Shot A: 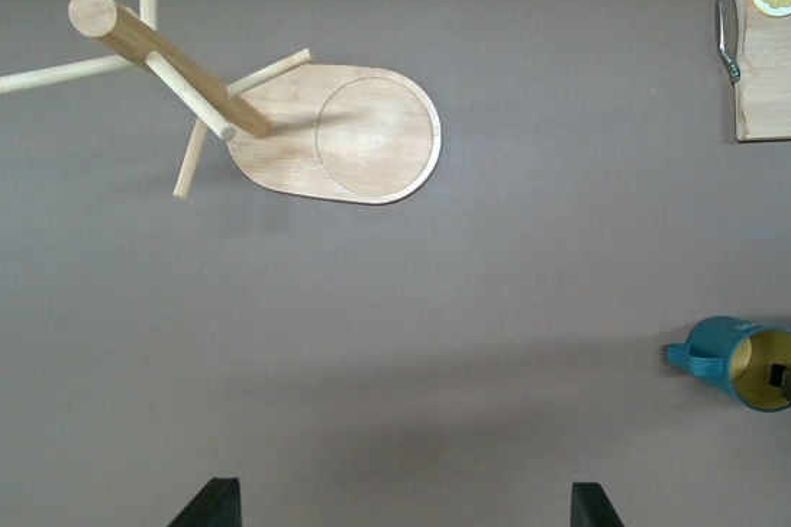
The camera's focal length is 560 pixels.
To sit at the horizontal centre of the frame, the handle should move left.
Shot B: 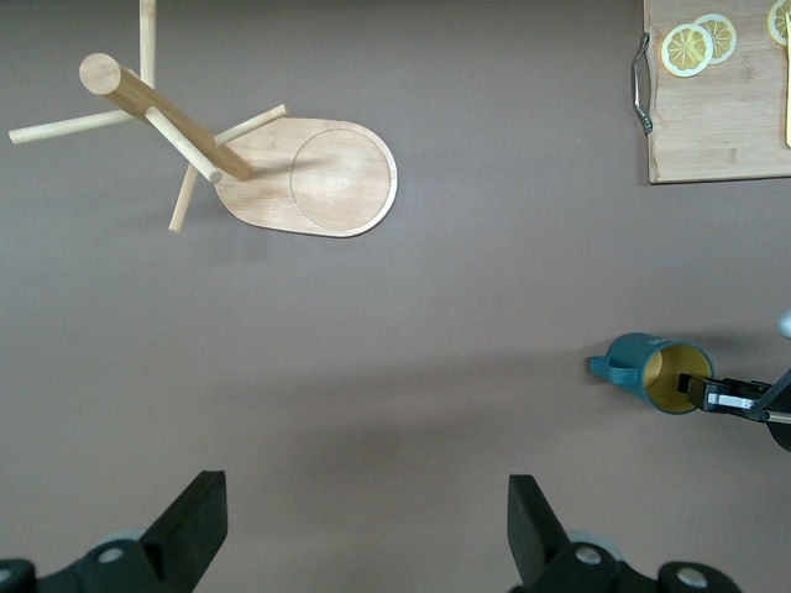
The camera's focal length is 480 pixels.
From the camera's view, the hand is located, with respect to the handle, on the left.
